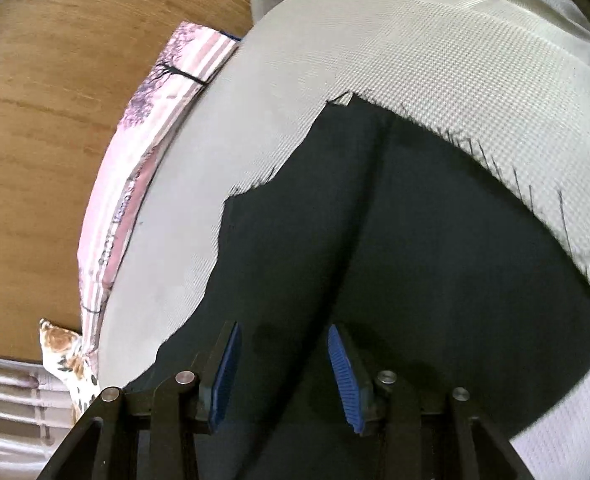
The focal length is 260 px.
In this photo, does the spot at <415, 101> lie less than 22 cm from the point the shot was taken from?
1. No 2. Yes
2. Yes
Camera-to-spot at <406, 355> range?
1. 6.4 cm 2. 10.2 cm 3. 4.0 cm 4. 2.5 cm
2. 10.2 cm
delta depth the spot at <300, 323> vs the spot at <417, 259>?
2.2 cm.
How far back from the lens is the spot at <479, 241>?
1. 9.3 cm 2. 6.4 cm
1. 9.3 cm
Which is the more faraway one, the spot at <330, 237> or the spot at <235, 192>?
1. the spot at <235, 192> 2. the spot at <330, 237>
1. the spot at <235, 192>
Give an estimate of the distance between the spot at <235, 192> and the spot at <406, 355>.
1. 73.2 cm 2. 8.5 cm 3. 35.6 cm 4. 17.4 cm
4. 17.4 cm
